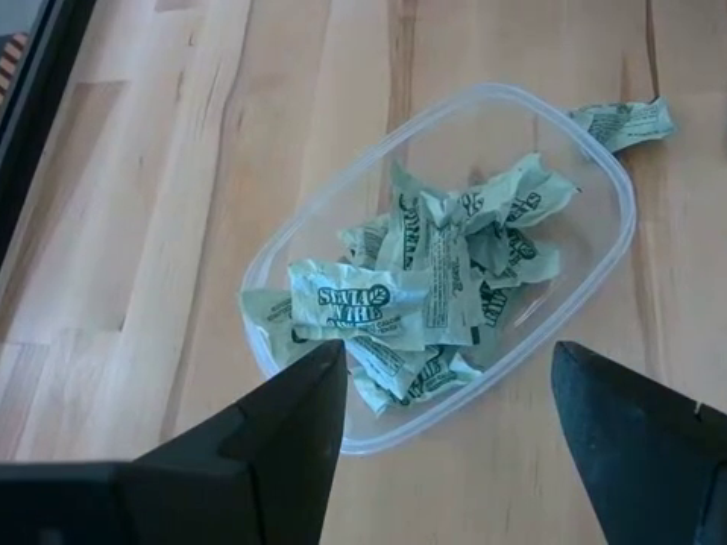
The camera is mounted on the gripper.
Please state the horizontal and vertical adjustment that aligns the gripper's axis with the pale green packet at (623, 125).
=> 85 millimeters to the right, 44 millimeters up
tool tip to the green-white packet at (352, 301), distance please
=> about 73 millimeters
How much further along its pointing direction must the tool tip go to reach the level of the pale green packet at (623, 125)?
=> about 130 millimeters
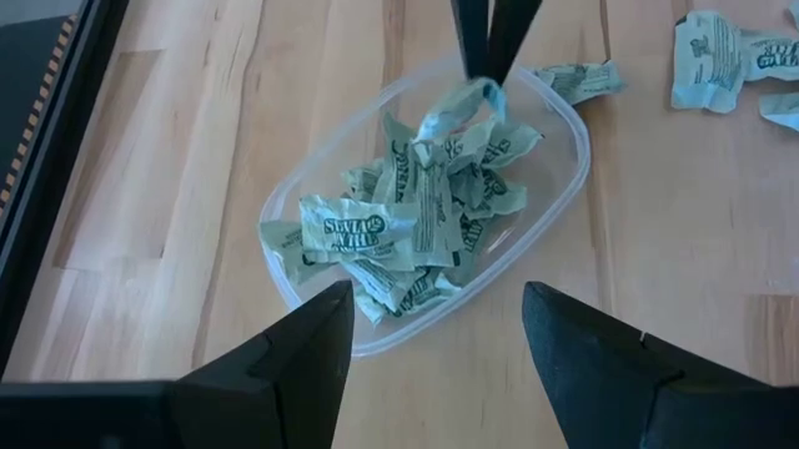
tool tip to the pale green packet at (279, 232), distance please
=> about 100 millimeters
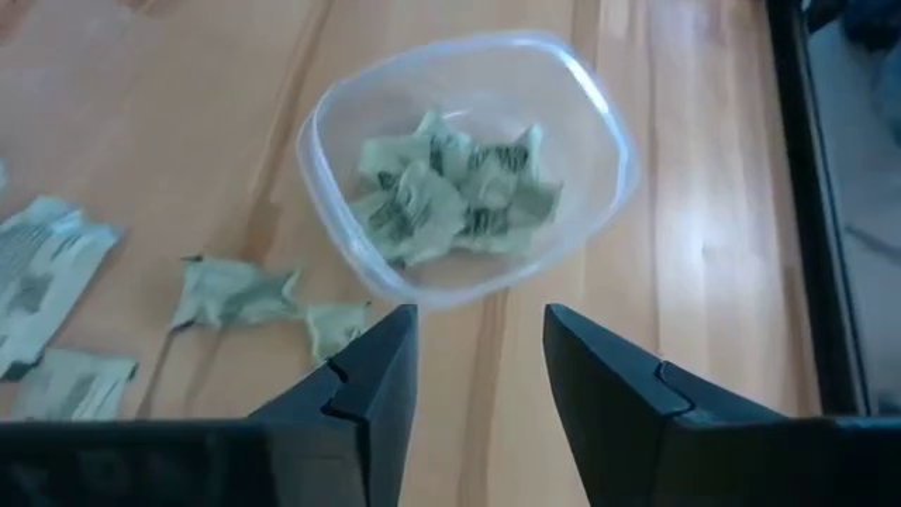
tool tip to the pale green packet at (54, 245), distance please
=> about 145 millimeters
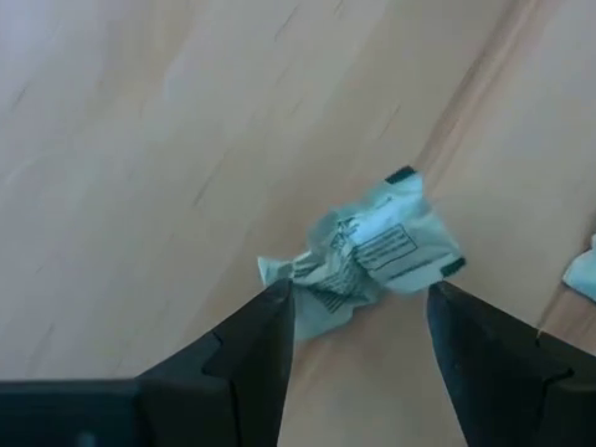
tool tip to the green-white packet at (381, 243), distance please
=> about 19 millimeters
